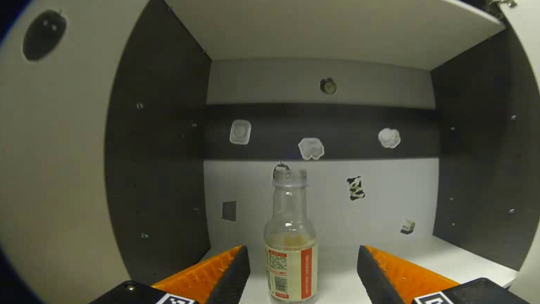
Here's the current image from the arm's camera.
Q: For this photo, is the open cabinet at 156,128 or pixel 344,30 closer to the camera?
A: The open cabinet at 156,128
Q: For this photo, is pixel 338,272 or the bottle at 290,247 closer to the camera?
A: The bottle at 290,247
Q: For this photo, is pixel 249,298 or pixel 241,40 closer to the camera?
A: Pixel 249,298
Q: For this photo, is pixel 462,42 or pixel 451,206 closer to the camera?
A: Pixel 462,42
Q: The open cabinet at 156,128 is how far from pixel 241,40?
A: Approximately 22 cm
Q: How far from the camera would you say pixel 471,49 is?
A: Approximately 23 cm
Q: How far is pixel 249,298 from the bottle at 290,247?
A: Approximately 13 cm
Q: Could you work out the distance between pixel 344,30 and pixel 338,272?
A: Approximately 44 cm
